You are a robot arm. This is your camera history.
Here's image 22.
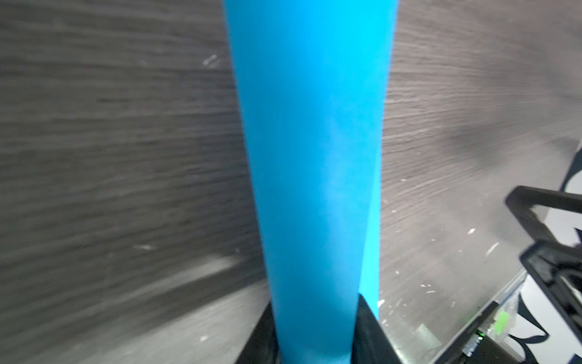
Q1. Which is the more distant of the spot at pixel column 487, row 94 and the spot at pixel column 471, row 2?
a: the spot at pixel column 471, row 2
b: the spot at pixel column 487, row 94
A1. b: the spot at pixel column 487, row 94

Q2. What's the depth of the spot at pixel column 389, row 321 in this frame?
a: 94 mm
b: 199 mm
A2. b: 199 mm

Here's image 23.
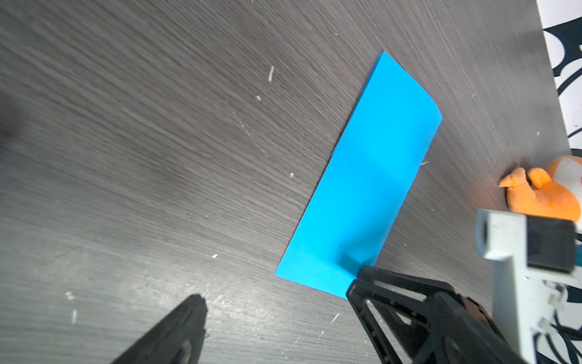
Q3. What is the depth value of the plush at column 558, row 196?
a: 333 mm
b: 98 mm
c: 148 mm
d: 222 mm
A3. a: 333 mm

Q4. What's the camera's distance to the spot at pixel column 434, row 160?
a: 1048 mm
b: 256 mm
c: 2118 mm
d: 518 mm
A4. b: 256 mm

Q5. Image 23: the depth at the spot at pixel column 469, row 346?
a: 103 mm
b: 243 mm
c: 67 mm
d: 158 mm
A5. c: 67 mm

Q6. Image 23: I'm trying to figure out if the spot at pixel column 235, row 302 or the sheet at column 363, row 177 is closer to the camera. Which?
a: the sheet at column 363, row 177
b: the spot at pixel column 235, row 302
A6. b: the spot at pixel column 235, row 302

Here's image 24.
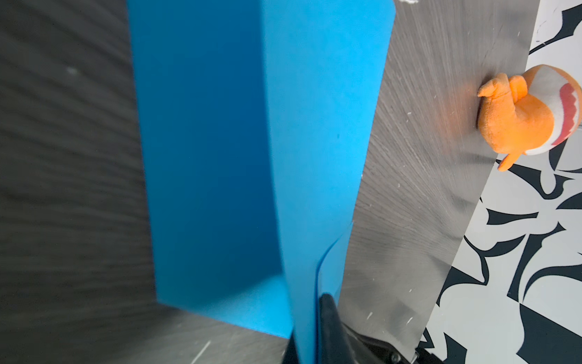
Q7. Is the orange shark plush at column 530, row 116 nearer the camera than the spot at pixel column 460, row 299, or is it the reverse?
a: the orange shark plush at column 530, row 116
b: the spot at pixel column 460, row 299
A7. a: the orange shark plush at column 530, row 116

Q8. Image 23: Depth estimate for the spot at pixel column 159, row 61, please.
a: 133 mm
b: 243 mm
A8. a: 133 mm

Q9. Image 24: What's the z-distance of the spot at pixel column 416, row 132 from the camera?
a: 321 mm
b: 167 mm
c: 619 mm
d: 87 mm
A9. b: 167 mm

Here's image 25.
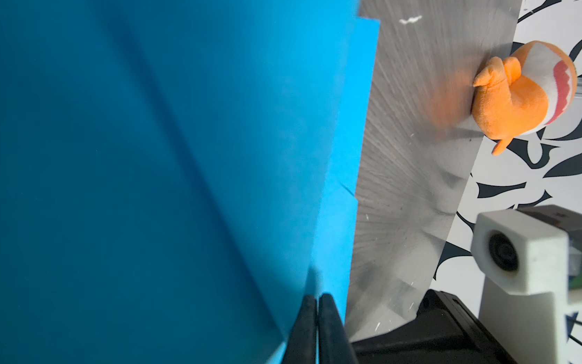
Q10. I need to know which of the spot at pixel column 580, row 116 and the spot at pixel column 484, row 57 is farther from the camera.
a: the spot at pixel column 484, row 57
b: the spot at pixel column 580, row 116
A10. b: the spot at pixel column 580, row 116

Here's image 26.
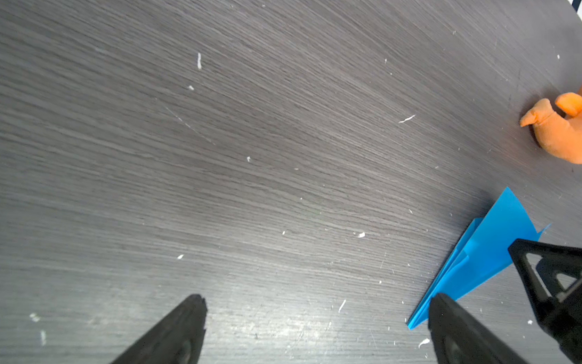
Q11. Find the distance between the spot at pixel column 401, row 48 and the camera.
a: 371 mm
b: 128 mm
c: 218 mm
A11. c: 218 mm

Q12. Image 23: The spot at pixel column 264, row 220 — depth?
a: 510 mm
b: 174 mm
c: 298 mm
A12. b: 174 mm

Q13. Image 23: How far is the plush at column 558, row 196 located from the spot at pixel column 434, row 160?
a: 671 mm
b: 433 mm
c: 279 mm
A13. c: 279 mm

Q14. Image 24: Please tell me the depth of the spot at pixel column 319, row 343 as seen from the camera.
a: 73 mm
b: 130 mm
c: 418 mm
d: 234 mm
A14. a: 73 mm

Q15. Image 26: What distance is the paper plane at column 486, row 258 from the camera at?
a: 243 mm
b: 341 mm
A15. a: 243 mm

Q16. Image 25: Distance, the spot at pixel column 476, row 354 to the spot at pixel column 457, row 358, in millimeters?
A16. 10 mm

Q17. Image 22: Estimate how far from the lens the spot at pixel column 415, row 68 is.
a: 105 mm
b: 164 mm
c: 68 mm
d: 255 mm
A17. a: 105 mm

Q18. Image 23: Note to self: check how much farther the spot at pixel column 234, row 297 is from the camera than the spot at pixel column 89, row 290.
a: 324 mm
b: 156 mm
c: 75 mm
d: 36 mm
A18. d: 36 mm

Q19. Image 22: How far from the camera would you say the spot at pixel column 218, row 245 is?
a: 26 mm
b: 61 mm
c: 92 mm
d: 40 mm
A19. c: 92 mm

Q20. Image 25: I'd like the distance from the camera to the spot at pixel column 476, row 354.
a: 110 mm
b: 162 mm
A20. a: 110 mm

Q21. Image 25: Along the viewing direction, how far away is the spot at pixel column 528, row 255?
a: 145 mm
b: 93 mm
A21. b: 93 mm

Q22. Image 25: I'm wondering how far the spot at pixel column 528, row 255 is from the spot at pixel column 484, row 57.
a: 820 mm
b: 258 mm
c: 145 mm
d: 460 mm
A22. b: 258 mm

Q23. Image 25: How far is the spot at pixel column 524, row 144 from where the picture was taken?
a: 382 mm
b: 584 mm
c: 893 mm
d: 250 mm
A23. b: 584 mm

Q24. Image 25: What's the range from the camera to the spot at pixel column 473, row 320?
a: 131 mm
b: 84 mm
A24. a: 131 mm

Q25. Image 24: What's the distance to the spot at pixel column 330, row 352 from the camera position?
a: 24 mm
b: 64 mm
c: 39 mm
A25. b: 64 mm

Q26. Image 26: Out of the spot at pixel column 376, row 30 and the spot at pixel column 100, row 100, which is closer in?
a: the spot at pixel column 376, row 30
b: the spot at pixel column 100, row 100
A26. b: the spot at pixel column 100, row 100

